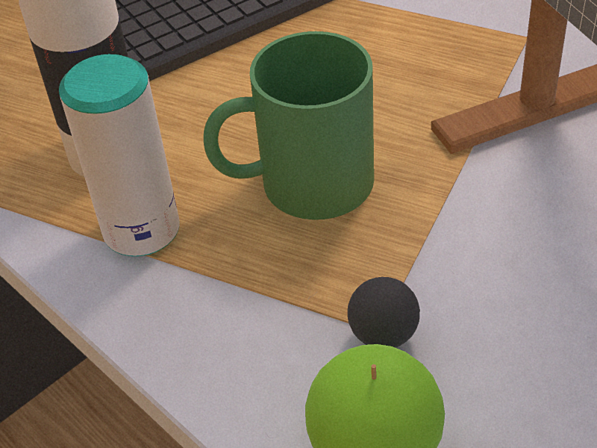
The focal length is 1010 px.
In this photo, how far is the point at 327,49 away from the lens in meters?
0.68

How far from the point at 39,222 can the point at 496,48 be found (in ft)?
1.25

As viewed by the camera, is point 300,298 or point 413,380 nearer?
point 413,380

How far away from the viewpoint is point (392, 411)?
0.51 meters

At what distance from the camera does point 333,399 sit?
51.9 cm

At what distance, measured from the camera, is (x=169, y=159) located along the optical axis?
742 mm

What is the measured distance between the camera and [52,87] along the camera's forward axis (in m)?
0.68

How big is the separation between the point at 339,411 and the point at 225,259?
186mm

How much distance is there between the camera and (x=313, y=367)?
24.03 inches

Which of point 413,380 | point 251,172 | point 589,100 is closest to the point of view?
point 413,380

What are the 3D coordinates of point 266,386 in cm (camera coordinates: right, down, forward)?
(-1.9, 9.7, 60.3)

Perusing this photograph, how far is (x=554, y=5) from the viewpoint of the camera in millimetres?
636

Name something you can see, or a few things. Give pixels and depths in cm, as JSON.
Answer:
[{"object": "mug", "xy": [307, 140], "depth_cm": 63.8}, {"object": "ball", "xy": [383, 312], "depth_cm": 58.4}, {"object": "can", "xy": [121, 152], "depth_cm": 60.6}]

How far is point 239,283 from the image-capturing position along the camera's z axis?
657 millimetres

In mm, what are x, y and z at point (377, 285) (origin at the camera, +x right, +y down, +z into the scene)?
(46, 36, 593)

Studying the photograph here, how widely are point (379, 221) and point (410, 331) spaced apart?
114mm

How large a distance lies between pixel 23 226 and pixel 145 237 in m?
0.10

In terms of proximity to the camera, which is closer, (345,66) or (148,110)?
(148,110)
